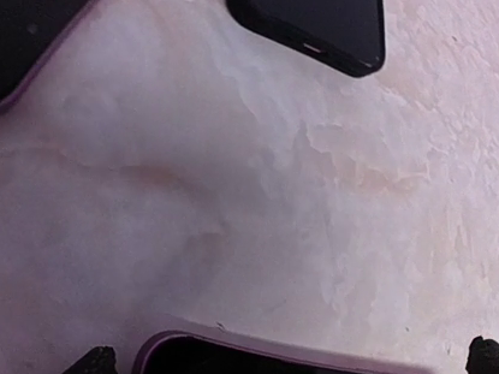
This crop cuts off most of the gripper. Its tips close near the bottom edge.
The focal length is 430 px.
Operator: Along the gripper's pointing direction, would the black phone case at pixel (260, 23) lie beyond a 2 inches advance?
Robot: yes
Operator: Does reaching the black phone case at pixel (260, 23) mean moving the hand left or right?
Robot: left
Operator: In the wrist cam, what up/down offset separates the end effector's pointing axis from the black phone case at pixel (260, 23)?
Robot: 2.6 inches up
